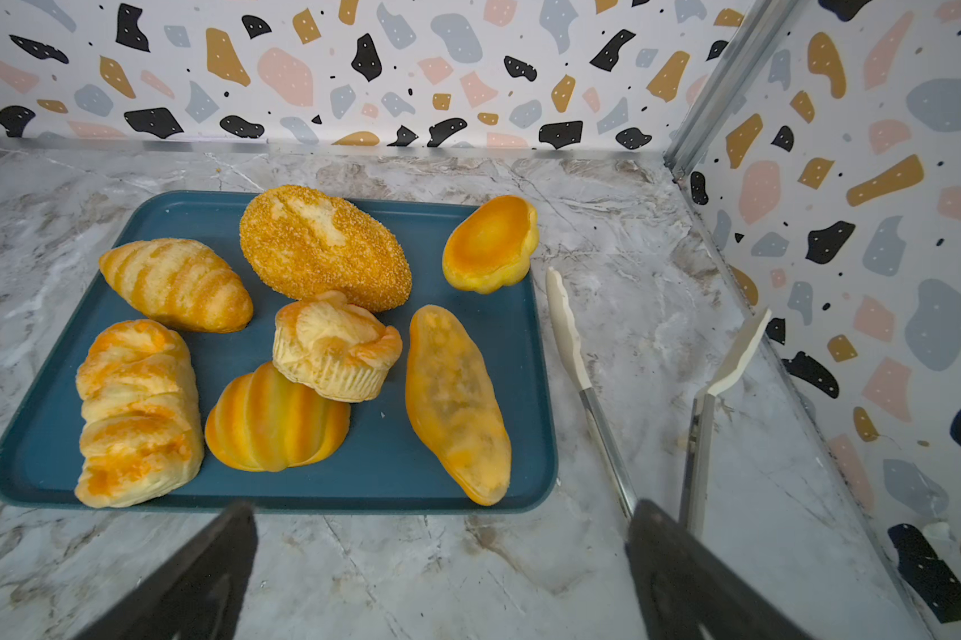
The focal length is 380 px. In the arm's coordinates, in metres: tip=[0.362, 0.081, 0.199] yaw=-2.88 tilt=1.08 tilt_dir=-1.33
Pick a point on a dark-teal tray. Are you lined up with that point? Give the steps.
Dark-teal tray: pixel (377, 461)
Spot straight below the gripper: (428, 564)
Offset right in the image ≈ -0.037 m
Offset up in the image ≈ 0.058 m
Image right, in the arm's axes = (cos(yaw), sin(yaw)) = (cos(-2.88), sin(-2.88)) = (-0.966, -0.259)
Image up, in the arm's axes = (-sin(yaw), cos(yaw)) = (0.259, -0.966)
Move = offset right * image right + offset up * image up = -0.037 * (-0.966, -0.259) + 0.058 * (0.259, -0.966) = (0.051, -0.046) m
Target = tip + move = (0.362, 0.081) + (0.051, -0.046) = (0.413, 0.035) m
Distance to move = sqrt(0.051^2 + (-0.046)^2) = 0.069 m
Lined up (within 0.02 m)? 0.069 >= 0.02, so no
